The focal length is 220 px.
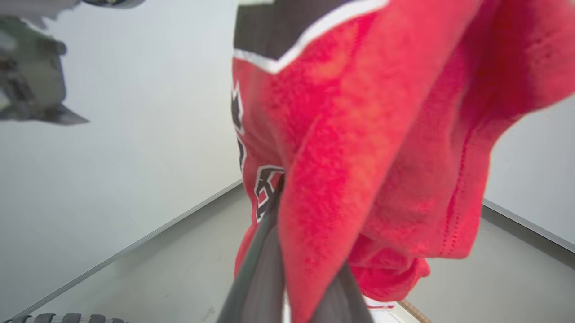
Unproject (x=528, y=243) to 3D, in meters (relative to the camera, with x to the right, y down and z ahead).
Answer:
(0.618, 0.213, 0.530)

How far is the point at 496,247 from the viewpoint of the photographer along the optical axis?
53.1cm

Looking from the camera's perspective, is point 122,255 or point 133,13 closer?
point 133,13

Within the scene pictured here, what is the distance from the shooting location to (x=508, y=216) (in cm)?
50.9

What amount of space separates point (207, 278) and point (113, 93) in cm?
43.7

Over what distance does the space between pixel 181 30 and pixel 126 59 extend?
10.5 centimetres

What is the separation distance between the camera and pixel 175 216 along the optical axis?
579mm

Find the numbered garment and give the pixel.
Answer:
(359, 157)

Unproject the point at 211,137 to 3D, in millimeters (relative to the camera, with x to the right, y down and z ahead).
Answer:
(-181, -56, 531)

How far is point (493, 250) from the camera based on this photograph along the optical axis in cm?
52.5

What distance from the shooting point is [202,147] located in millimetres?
526

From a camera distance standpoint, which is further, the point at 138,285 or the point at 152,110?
the point at 138,285

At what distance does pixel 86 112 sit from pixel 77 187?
14.7 centimetres

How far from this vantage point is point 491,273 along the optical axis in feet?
1.594

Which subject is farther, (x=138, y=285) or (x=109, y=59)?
(x=138, y=285)

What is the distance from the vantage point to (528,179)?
0.448 m

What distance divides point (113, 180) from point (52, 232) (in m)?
0.144

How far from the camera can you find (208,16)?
1.313 feet
